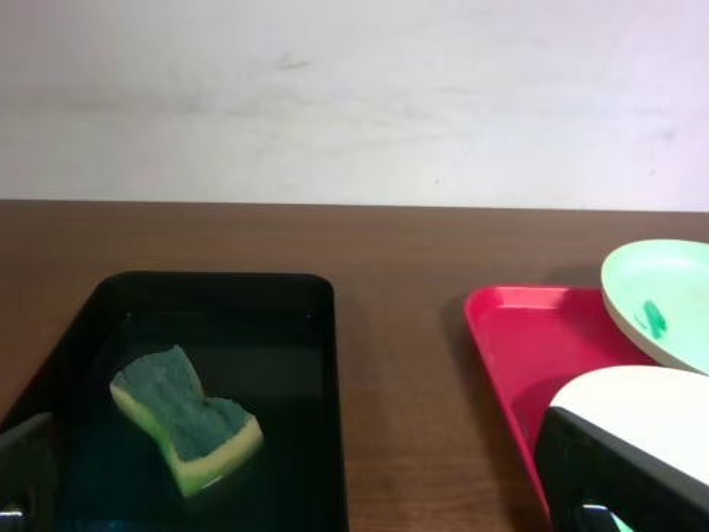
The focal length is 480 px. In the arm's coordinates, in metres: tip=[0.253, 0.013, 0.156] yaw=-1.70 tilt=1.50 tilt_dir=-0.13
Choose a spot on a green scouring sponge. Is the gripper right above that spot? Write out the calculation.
Green scouring sponge: pixel (206, 433)
Going straight down, the gripper lands: below the image
Offset right in the image ≈ -0.054 m
Offset up in the image ≈ 0.123 m
Image right, in the arm's axes = (cos(yaw), sin(yaw)) = (cos(-1.70), sin(-1.70)) = (-0.129, -0.992)
Image up, in the arm's axes = (-sin(yaw), cos(yaw)) = (0.992, -0.129)
Move = offset right × image right + offset up × image up = -0.054 × (-0.129, -0.992) + 0.123 × (0.992, -0.129) = (0.129, 0.038) m
Goal = tip + move = (0.253, 0.013) + (0.129, 0.038) = (0.382, 0.051) m
Distance to move = √(0.129² + 0.038²) = 0.134 m
Lined up (within 0.02 m)? 0.134 ≥ 0.02, so no
